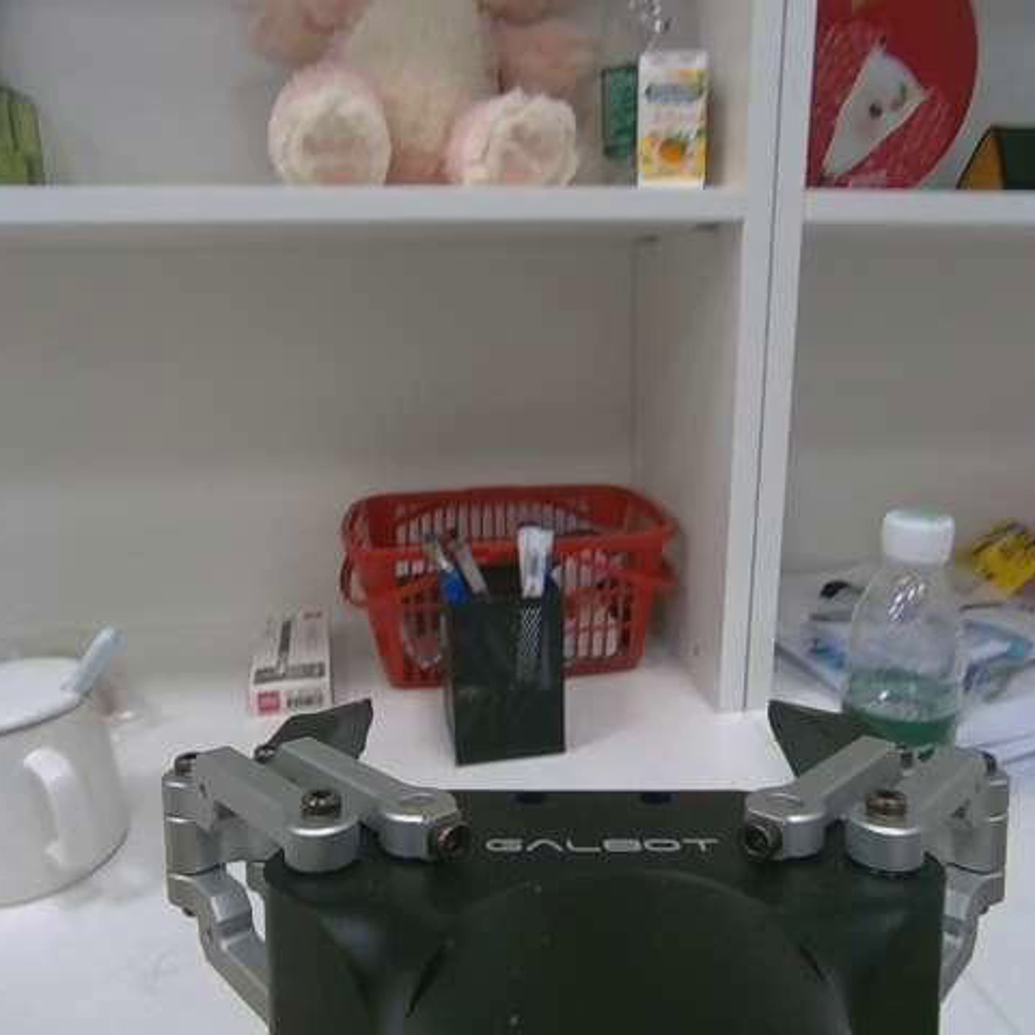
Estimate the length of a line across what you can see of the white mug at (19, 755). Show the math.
True size ≈ 12.3 cm
Edge pixels: (6, 660), (40, 897)
Apparent size = √((40 - 6)² + (897 - 660)²) = 239 px
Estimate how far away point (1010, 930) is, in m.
0.39
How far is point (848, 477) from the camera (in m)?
0.82
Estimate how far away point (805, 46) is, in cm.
48.1
